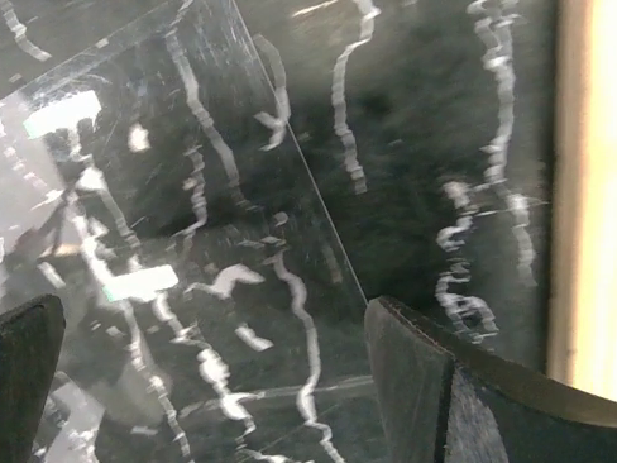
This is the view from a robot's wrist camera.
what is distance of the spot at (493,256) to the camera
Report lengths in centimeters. About 14.3 cm
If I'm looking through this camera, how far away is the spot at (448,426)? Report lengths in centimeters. About 9.6 cm
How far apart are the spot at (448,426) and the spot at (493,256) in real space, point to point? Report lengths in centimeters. About 5.9 cm
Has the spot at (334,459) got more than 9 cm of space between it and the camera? Yes
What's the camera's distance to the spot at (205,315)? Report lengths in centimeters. About 16.6 cm
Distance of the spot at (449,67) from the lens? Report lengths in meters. About 0.127 m
